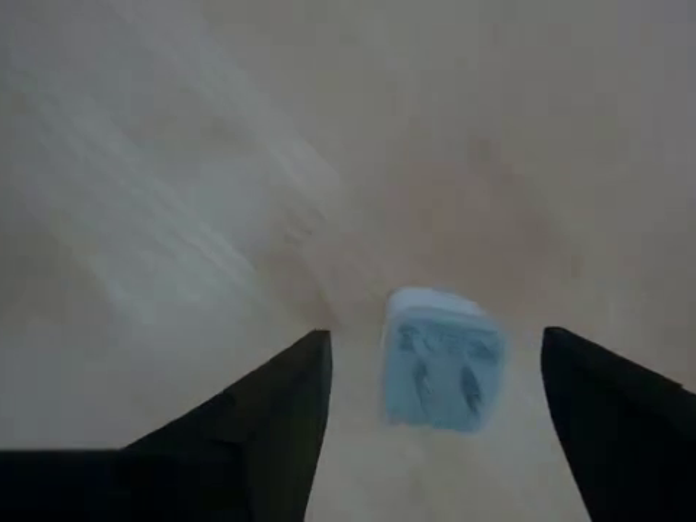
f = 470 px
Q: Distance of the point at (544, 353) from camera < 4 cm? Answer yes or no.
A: no
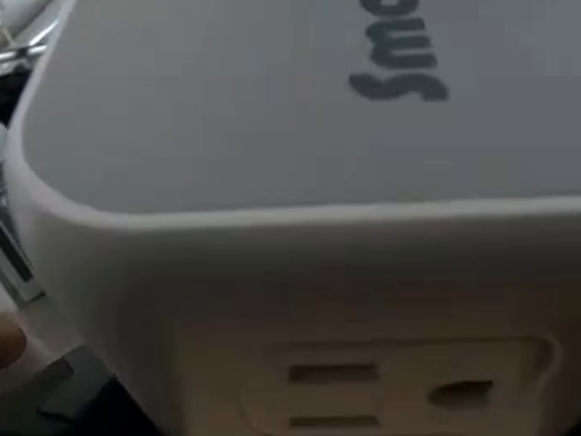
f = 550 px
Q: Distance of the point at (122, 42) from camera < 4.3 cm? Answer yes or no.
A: no
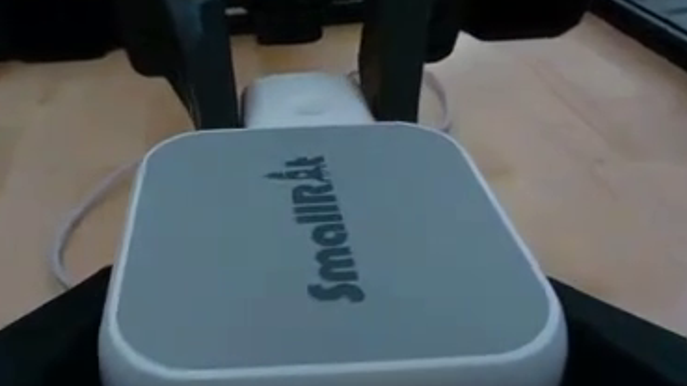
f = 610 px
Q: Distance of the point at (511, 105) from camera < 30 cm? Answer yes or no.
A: no
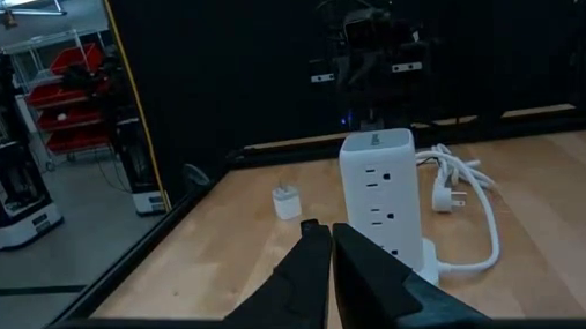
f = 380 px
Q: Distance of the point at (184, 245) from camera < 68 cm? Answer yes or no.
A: yes
